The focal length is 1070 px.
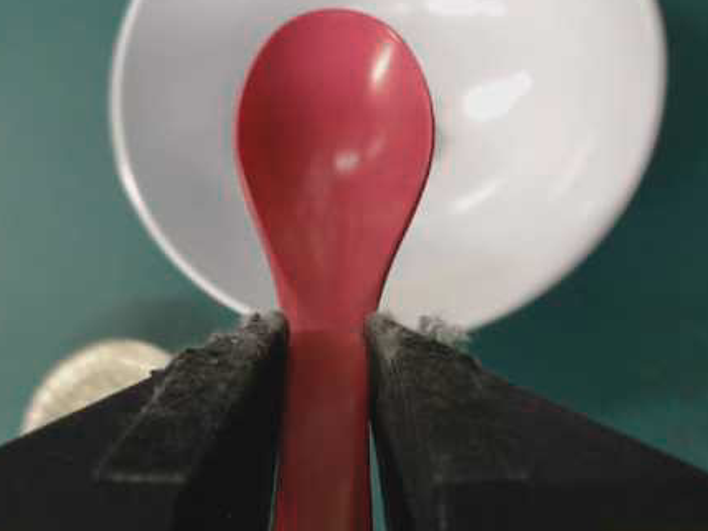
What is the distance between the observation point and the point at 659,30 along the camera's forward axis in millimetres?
294

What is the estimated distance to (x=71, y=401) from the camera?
333 millimetres

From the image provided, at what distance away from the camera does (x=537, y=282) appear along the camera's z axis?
0.943ft

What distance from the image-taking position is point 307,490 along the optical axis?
0.508 feet

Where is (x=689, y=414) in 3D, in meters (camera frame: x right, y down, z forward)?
(0.103, 0.046, 0.331)

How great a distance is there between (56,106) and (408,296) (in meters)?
0.150

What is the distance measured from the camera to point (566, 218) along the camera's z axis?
30.4cm

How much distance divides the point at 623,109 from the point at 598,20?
0.031 m

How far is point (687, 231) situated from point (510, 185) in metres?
0.059

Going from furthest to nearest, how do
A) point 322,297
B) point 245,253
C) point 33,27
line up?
point 33,27, point 245,253, point 322,297

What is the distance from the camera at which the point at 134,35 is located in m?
0.309

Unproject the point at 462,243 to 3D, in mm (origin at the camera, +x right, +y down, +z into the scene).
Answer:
(34, -7, 333)

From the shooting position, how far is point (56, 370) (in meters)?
0.358

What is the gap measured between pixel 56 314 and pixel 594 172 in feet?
0.602

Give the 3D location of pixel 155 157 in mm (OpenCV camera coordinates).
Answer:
(-57, -31, 308)

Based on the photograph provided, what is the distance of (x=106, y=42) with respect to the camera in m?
0.384

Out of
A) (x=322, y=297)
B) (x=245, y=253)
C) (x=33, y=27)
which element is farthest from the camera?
(x=33, y=27)

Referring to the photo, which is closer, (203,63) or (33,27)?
(203,63)

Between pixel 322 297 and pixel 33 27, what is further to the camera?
pixel 33 27

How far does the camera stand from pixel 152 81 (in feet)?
1.029

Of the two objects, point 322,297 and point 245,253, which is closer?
point 322,297

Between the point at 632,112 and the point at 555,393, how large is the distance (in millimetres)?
92

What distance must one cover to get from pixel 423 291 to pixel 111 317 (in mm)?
111
